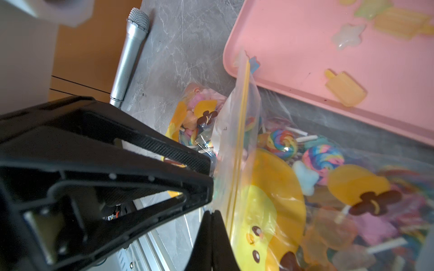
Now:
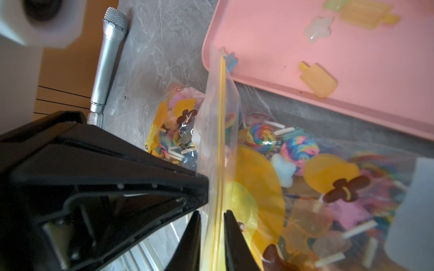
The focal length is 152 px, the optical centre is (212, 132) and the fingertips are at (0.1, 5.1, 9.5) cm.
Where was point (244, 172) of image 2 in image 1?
[263, 176]
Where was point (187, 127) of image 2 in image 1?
[207, 127]
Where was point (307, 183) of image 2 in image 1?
[331, 194]
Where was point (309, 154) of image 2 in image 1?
[333, 164]
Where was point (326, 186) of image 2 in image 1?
[352, 198]
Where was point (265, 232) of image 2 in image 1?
[283, 239]
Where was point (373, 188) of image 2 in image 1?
[403, 204]
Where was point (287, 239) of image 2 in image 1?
[306, 249]
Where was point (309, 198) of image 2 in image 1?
[331, 208]
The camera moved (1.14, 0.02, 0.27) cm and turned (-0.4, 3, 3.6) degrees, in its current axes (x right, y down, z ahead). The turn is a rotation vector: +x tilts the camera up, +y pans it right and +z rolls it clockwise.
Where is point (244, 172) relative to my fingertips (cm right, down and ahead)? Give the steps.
Match in image 1: (263, 176)
Lens distortion: small
Corrected for the turn = (263, 176) rotated by (0.4, -3, -3.6) degrees = (257, 171)
Disparity in x = 257 − 244 = 13 px
Pixels from centre = 257 − 212 = 45 px
Depth = (focal length × move right − pixels from centre × move ahead) ÷ disparity = (152 × 1.14 − 45 × 0.27) ÷ 13 = (173.28 − 12.15) ÷ 13 = 161.13 ÷ 13 = 12.4 cm
Right of the camera ≈ 2.6 cm
Down from the camera ≈ 3.0 cm
Offset = (right, down, depth) − fingertips = (2.6, 3.0, 12.4) − (0.1, 5.1, 9.5) = (2.5, -2.1, 2.9) cm
Is that point where the fingertips would close? no
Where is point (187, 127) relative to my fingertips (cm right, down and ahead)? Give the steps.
Match in image 1: (207, 127)
Lens distortion: small
Corrected for the turn = (207, 127) rotated by (0.4, -3, -3.6) degrees = (199, 126)
Disparity in x = 199 − 187 = 12 px
Pixels from centre = 199 − 212 = -13 px
Depth = (focal length × move right − pixels from centre × move ahead) ÷ disparity = (152 × 1.14 − (-13) × 0.27) ÷ 12 = (173.28 − (-3.51)) ÷ 12 = 176.79 ÷ 12 = 14.7 cm
Right of the camera = (x − centre x) × depth ÷ focal length = (187 − 212) × 14.7 ÷ 152 = -2.4 cm
Down from the camera = (y − centre y) × depth ÷ focal length = (127 − 132) × 14.7 ÷ 152 = -0.5 cm
Offset = (right, down, depth) − fingertips = (-2.4, -0.5, 14.7) − (0.1, 5.1, 9.5) = (-2.5, -5.6, 5.2) cm
Is that point where the fingertips would close? no
